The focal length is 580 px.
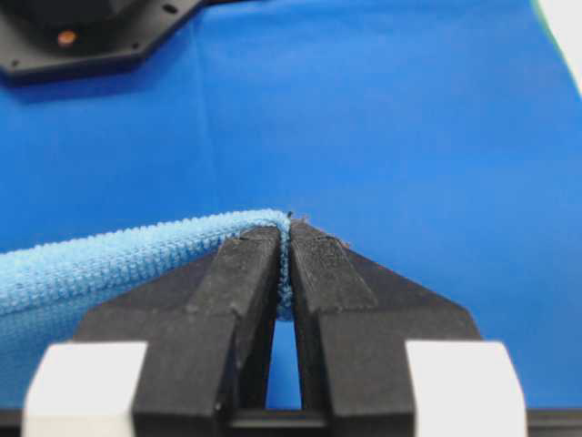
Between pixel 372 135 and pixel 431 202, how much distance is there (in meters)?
0.06

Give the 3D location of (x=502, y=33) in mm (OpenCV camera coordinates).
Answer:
(149, -122, 387)

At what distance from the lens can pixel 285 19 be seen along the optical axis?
39.3cm

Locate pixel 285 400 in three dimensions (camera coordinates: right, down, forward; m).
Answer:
(0.003, 0.088, 0.275)

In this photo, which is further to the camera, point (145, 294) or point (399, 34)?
point (399, 34)

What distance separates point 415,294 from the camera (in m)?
0.10

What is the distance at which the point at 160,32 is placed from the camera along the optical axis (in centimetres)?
36.5

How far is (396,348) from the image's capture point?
0.09 metres

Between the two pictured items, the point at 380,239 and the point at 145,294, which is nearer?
the point at 145,294

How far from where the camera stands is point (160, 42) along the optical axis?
0.37 m

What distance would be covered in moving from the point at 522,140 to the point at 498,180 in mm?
34

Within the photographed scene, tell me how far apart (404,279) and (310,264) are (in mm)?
20

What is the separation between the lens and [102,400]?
0.233ft

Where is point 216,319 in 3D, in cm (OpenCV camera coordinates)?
(-1.0, 1.6, 9.1)

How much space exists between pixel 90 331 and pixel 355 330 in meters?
0.04

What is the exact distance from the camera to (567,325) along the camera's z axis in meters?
0.29

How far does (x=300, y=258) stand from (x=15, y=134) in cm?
28.2

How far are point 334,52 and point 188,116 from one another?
0.10 metres

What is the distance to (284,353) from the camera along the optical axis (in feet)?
0.94

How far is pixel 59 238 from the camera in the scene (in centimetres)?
31.6

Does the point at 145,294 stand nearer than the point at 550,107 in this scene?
Yes
